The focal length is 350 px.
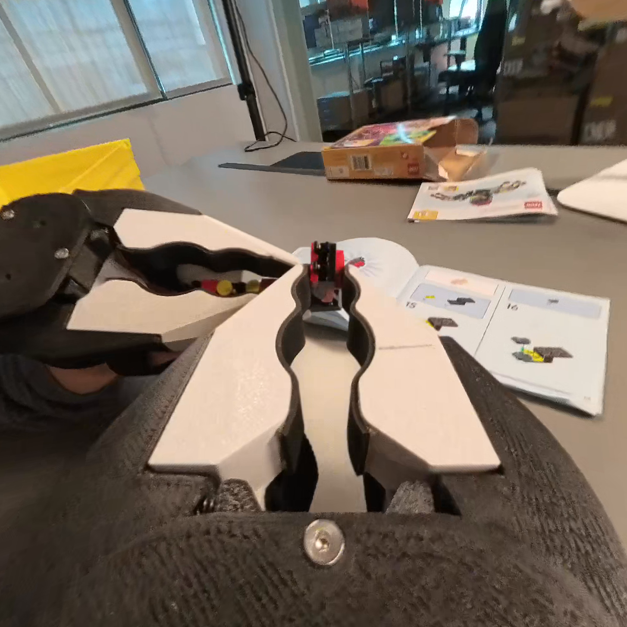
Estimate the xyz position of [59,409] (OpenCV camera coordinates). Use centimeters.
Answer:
(-14.8, 5.6, 21.3)

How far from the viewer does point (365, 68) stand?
12.451 ft

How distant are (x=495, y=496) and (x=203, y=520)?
1.89 inches

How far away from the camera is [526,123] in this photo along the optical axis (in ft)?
7.506

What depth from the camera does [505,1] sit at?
2.933 m

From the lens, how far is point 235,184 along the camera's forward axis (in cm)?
60.6

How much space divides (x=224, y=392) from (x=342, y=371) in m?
0.155

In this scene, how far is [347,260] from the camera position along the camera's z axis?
28.9cm

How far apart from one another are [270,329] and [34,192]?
2.128 ft

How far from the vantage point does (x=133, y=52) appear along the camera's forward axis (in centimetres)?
260.0

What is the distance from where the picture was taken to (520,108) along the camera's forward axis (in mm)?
2271

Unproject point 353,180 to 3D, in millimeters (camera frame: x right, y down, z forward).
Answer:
(63, -200, 512)

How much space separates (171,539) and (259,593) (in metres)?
0.015

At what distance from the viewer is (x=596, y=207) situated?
31.7 cm

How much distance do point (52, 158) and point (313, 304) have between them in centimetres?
60.5

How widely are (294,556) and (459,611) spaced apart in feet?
0.072

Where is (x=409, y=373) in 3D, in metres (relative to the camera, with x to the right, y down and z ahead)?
(0.023, 0.014, 0.083)

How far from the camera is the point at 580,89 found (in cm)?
202.5
